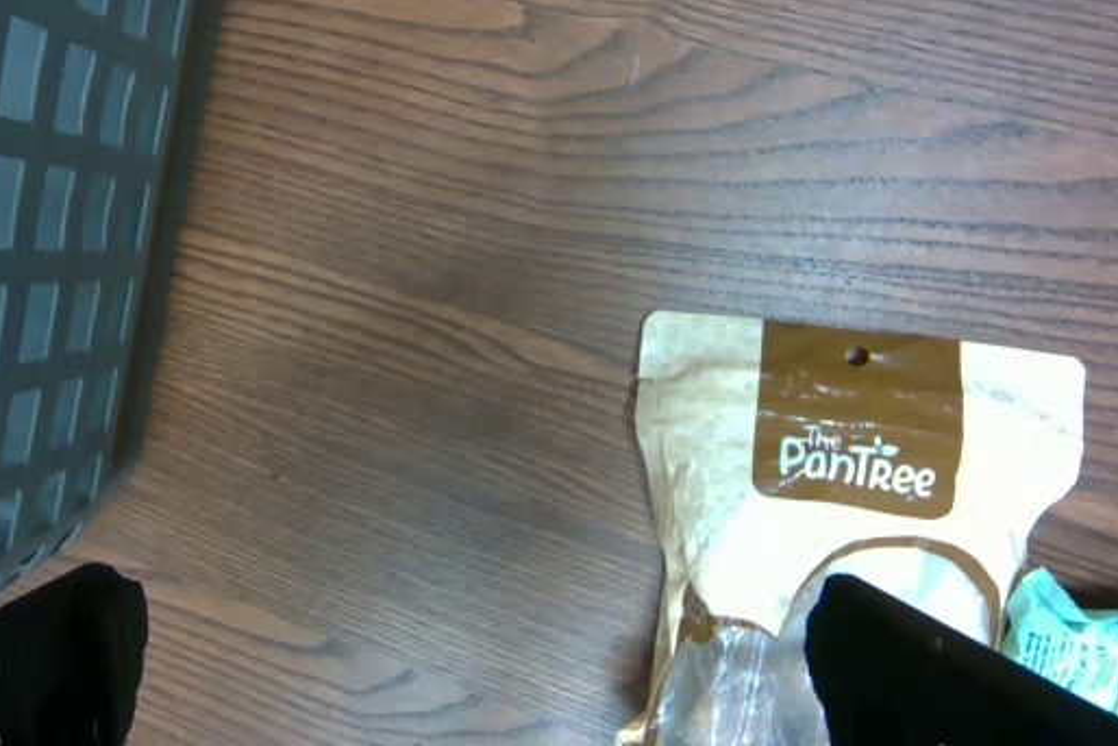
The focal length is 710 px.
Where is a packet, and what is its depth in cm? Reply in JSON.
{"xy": [864, 453], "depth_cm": 24.6}
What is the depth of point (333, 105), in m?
0.296
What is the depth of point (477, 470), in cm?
30.1
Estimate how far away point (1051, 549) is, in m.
0.261
